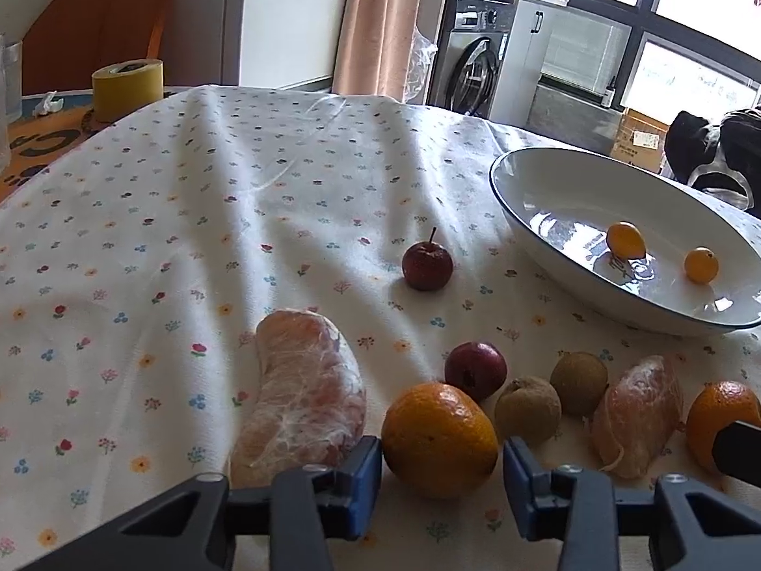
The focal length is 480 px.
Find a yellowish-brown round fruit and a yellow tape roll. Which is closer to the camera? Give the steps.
Yellowish-brown round fruit: at (438, 439), depth: about 13.6 cm
Yellow tape roll: at (124, 88), depth: about 35.0 cm
Depths: 13.6 < 35.0
Answer: yellowish-brown round fruit
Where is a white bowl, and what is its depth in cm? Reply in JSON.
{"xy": [561, 199], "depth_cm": 33.7}
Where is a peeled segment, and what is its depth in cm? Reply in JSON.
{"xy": [308, 413], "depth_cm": 15.8}
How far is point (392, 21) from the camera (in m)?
1.061
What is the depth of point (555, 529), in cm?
9.8
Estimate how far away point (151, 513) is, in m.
0.073
